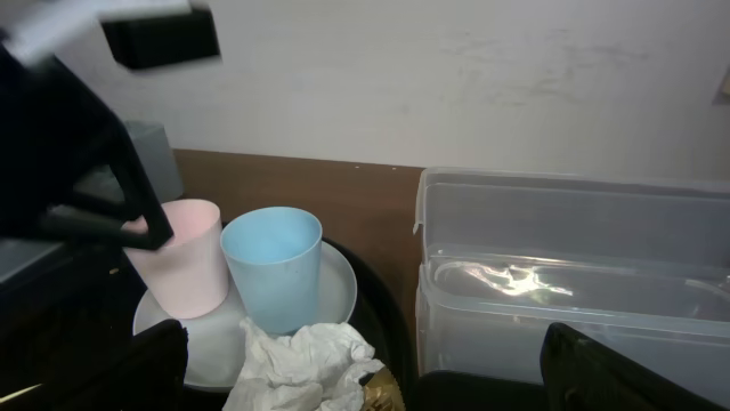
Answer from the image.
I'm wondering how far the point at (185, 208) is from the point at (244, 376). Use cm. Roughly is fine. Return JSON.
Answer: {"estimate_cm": 16}
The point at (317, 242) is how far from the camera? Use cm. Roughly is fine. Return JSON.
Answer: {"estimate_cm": 28}
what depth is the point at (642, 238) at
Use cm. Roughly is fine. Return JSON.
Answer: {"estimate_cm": 36}
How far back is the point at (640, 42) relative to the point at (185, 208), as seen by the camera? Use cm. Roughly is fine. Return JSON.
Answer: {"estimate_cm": 15}
